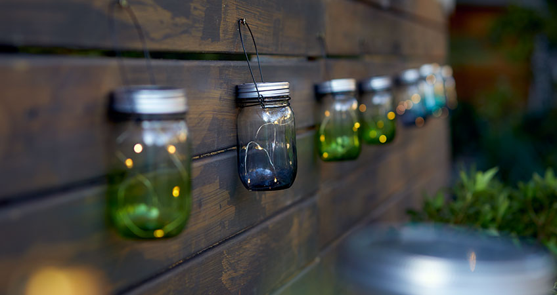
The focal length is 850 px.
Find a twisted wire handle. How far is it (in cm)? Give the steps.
Location: (247, 59)
Edge pixels: (242, 18), (263, 107)
Apparent size = sqrt((263 - 242)^2 + (107 - 18)^2) = 91 px
Actual size: about 10.9 cm
Distance from the camera = focal length * actual size / apparent size = 850 * 10.9 / 91 = 101.8 cm
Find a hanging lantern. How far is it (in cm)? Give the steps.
Location: (265, 132)
Edge pixels: (244, 18), (272, 190)
Apparent size = sqrt((272 - 244)^2 + (190 - 18)^2) = 174 px
Actual size: about 20.8 cm
Distance from the camera = focal length * actual size / apparent size = 850 * 20.8 / 174 = 101.6 cm
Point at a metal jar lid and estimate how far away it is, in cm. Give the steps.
Location: (149, 100)
Edge pixels: (111, 99), (186, 100)
Apparent size = sqrt((186 - 111)^2 + (100 - 99)^2) = 75 px
Actual size: about 7.2 cm
Distance from the camera = focal length * actual size / apparent size = 850 * 7.2 / 75 = 81.6 cm
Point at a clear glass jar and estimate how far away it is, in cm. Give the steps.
Location: (150, 162)
Edge pixels: (148, 86), (150, 238)
Apparent size = sqrt((150 - 148)^2 + (238 - 86)^2) = 152 px
Actual size: about 14.6 cm
Distance from the camera = focal length * actual size / apparent size = 850 * 14.6 / 152 = 81.6 cm
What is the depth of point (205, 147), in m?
0.993
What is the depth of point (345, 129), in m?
1.258
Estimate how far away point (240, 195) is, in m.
1.091
